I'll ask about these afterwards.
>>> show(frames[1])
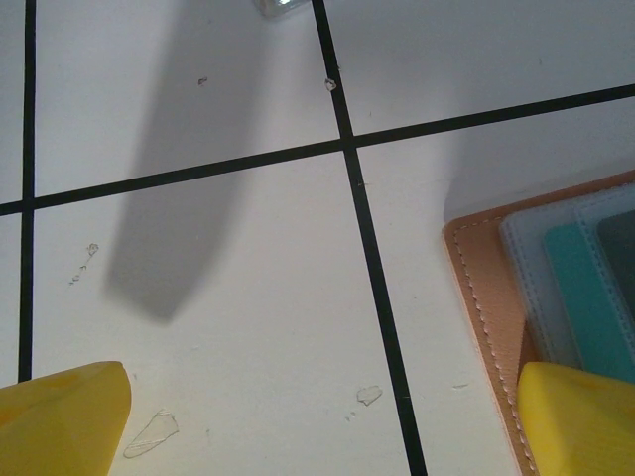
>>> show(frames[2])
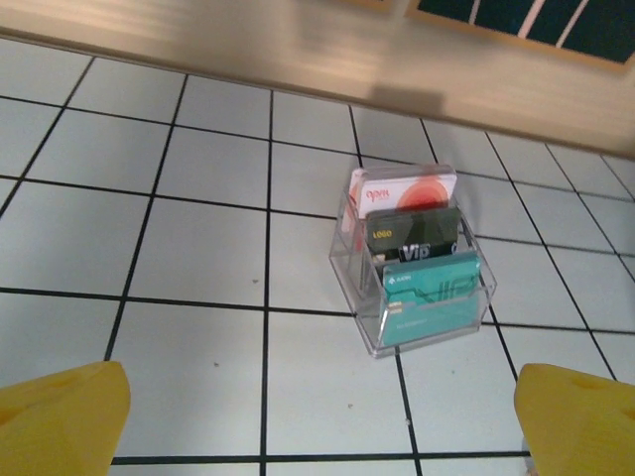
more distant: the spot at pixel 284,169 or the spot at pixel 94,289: The spot at pixel 284,169
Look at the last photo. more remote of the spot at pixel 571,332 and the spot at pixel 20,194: The spot at pixel 571,332
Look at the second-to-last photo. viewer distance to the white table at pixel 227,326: 0.106 meters
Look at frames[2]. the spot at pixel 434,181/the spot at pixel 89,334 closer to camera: The spot at pixel 89,334
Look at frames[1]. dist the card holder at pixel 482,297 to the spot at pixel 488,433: 0.033 meters
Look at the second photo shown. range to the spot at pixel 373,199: 0.293 meters
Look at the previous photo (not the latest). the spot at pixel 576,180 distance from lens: 0.109 meters
